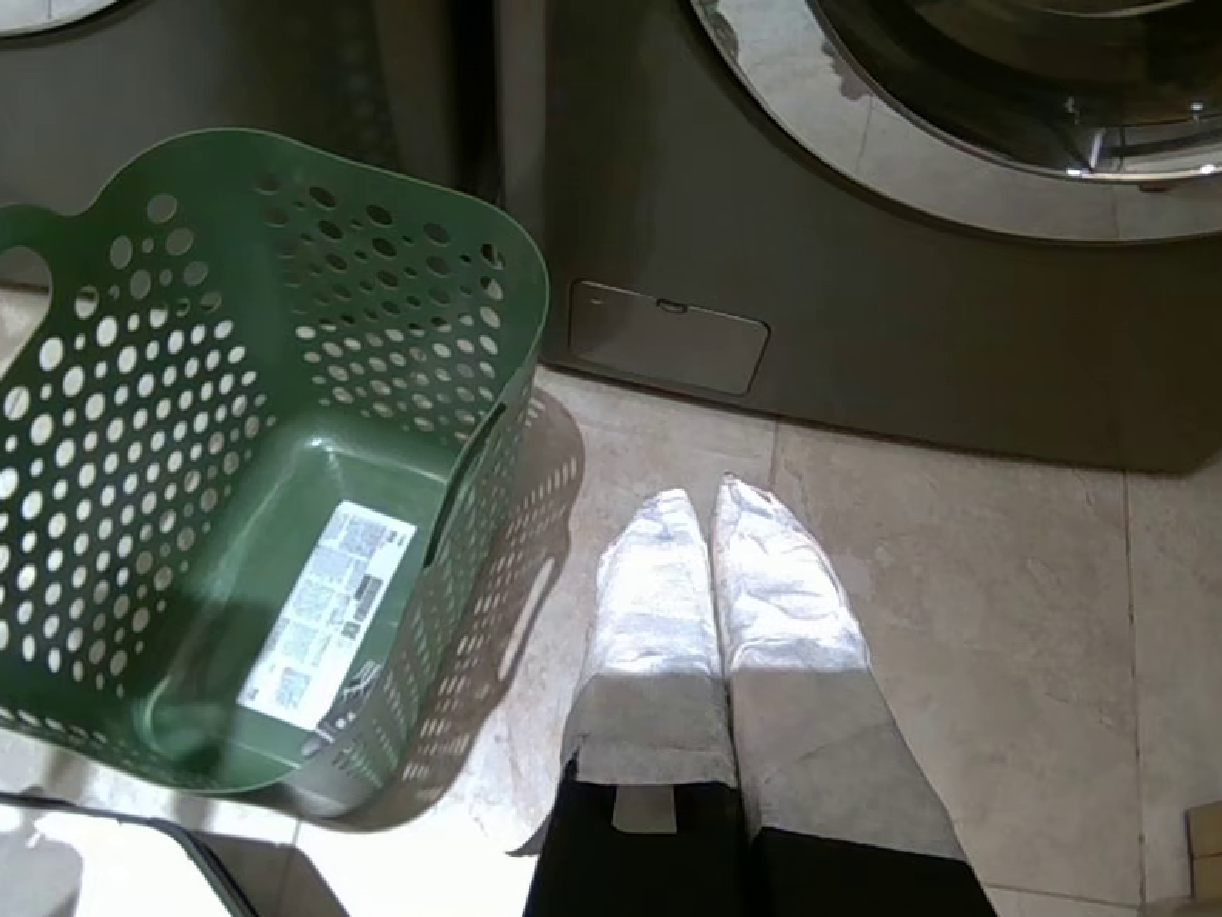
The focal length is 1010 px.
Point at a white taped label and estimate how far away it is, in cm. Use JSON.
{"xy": [306, 658], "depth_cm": 82.1}
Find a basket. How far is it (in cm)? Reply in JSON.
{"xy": [168, 545], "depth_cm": 77.4}
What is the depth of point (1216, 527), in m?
0.920
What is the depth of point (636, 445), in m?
0.923
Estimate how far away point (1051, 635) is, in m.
0.882
